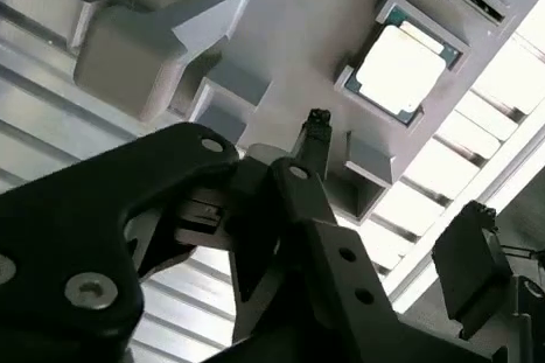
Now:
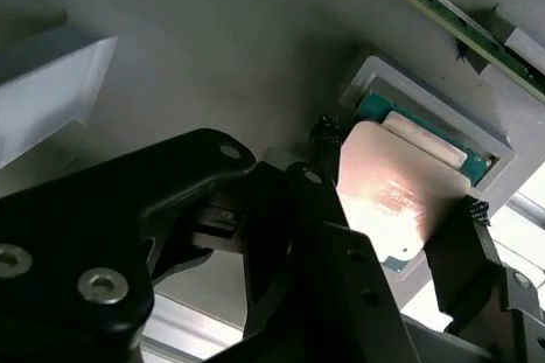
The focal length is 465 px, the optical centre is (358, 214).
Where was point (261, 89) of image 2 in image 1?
[332, 15]
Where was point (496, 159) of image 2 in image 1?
[461, 53]
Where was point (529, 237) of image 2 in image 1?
[487, 114]
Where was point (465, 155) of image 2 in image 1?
[442, 47]
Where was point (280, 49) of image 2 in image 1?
out of view
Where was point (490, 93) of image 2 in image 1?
[458, 17]
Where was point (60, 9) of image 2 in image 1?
out of view
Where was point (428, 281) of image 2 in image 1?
[426, 146]
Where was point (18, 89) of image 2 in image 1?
[227, 3]
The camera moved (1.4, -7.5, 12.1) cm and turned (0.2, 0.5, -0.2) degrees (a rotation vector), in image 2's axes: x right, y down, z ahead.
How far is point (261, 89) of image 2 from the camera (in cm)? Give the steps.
Match in image 1: (332, 15)
Lens distortion: small
With the camera's turn undone = (332, 15) rotated by (-0.2, -0.5, 0.2) degrees = (329, 17)
Shift in y = 17 - 89 = -72 px
Pixels from centre = 17 - 214 = -197 px
Depth = (focal length * move down - pixels from centre * move ahead) / shift = (465 * (-7.5) - (-197) * 12.1) / (-72) = (-3487.5 - (-2383.7)) / (-72) = -1103.8 / (-72) = 15.3 cm
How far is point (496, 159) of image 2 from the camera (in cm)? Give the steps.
Match in image 1: (461, 53)
Lens distortion: small
With the camera's turn undone = (461, 53) rotated by (-0.2, -0.5, 0.2) degrees = (457, 55)
Shift in y = 55 - 159 = -104 px
Pixels from centre = 55 - 214 = -159 px
Depth = (focal length * move down - pixels from centre * move ahead) / shift = (465 * (-7.5) - (-159) * 12.1) / (-104) = (-3487.5 - (-1923.9)) / (-104) = -1563.6 / (-104) = 15.0 cm
